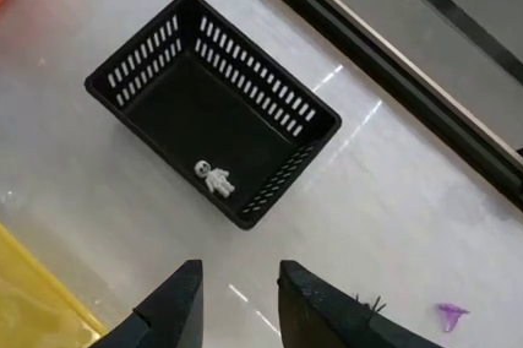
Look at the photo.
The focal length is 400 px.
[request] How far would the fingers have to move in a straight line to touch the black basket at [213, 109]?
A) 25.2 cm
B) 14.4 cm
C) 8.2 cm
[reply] A
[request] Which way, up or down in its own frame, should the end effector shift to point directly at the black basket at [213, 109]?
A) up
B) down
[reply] A
